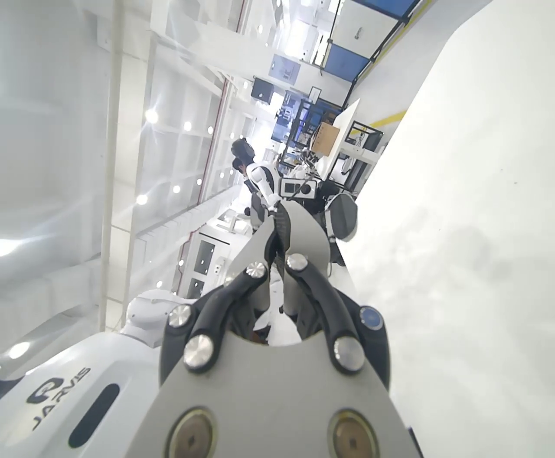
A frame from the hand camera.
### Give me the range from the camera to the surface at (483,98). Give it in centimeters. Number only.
28.2

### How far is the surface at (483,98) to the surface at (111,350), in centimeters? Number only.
74.6

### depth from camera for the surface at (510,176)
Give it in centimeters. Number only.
21.2

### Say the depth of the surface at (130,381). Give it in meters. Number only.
0.321

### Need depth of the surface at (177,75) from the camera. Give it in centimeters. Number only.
329.1

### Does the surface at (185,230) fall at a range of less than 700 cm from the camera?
Yep.

